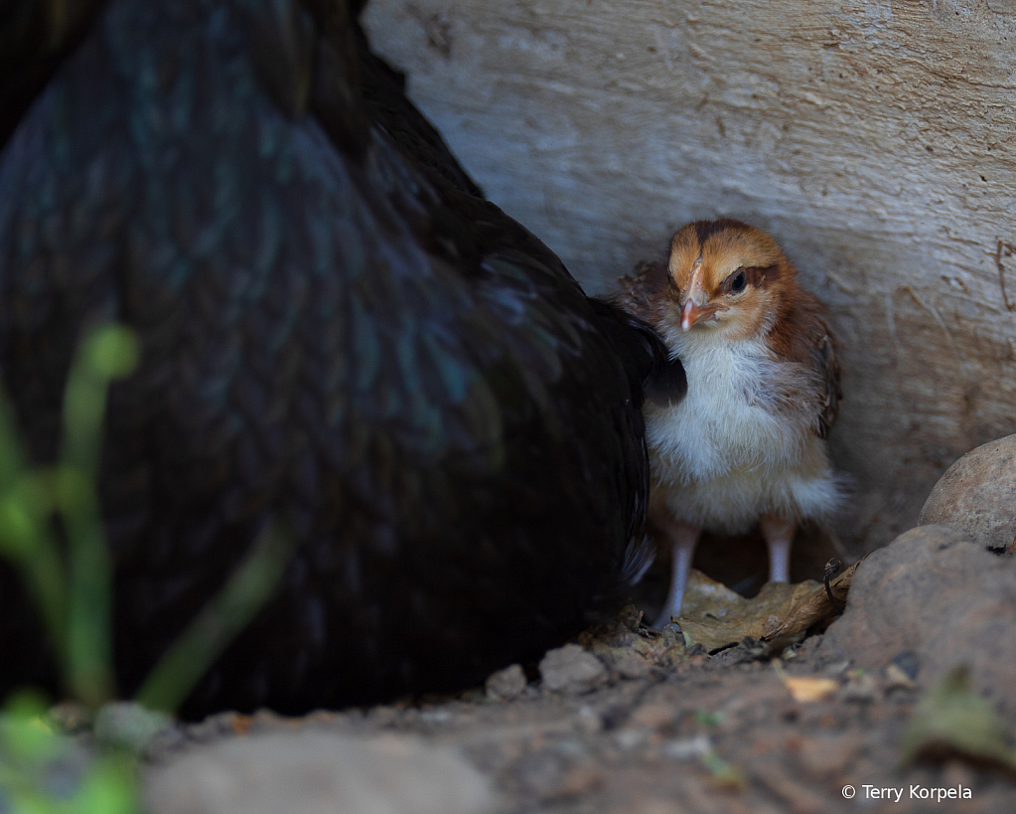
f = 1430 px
The maximum extent of the green plant stem at (86, 511) is roughly 7.7 centimeters.
To fit around the baby chick, the fingers should spread 5.9 centimeters.
The baby chick appears at a camera distance of 43.6 centimeters.
The width across the green plant stem at (86, 511) works out to 0.8 centimeters.
